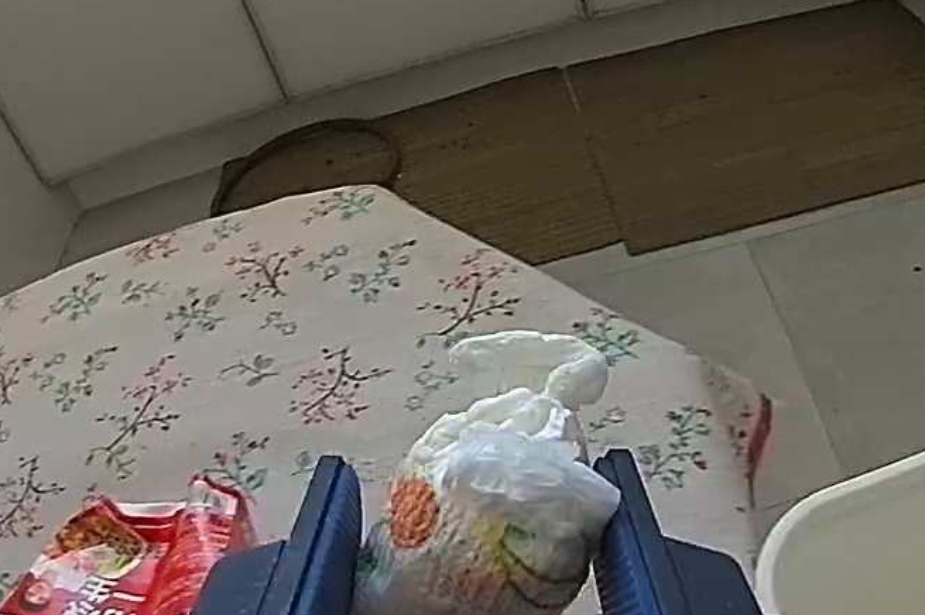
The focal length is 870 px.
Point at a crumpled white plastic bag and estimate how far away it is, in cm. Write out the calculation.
Pixel: (478, 549)
Endpoints: (382, 517), (572, 599)
Span in pixels = √((572 − 382)² + (599 − 517)²) = 207 px
True span ≈ 2.9 cm
Depth = focal length × true span / span in pixels = 870 × 2.9 / 207 = 12.2 cm
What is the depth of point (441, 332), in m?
0.477
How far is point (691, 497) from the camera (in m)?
0.356
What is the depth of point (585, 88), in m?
1.106
